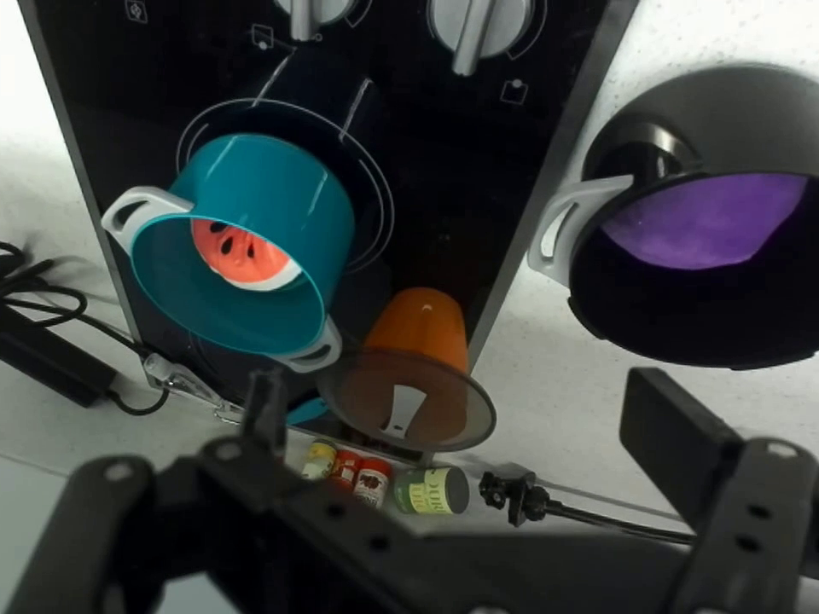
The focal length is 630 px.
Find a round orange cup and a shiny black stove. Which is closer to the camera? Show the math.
Round orange cup: at (419, 324), depth: about 39.2 cm
Shiny black stove: at (456, 171), depth: about 34.3 cm
Compare the depths: 34.3 < 39.2
Closer: shiny black stove
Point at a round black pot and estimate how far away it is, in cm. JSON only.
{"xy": [759, 120], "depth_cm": 23.2}
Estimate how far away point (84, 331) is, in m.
0.624
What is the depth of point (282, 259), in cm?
35.6
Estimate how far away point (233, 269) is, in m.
0.377
